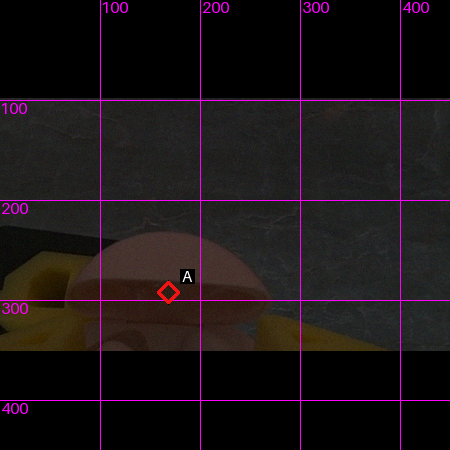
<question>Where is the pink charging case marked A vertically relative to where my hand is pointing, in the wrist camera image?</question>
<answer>up 0.4cm</answer>
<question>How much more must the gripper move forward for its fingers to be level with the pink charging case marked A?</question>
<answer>0.9cm</answer>
